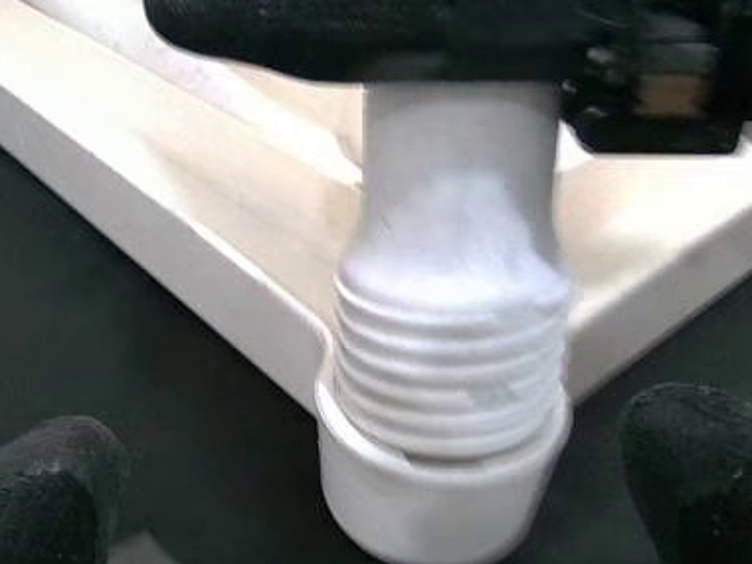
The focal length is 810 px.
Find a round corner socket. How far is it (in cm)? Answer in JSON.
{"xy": [422, 515], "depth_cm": 16.1}
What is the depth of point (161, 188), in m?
0.247
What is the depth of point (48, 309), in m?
0.251
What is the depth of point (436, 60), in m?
0.103
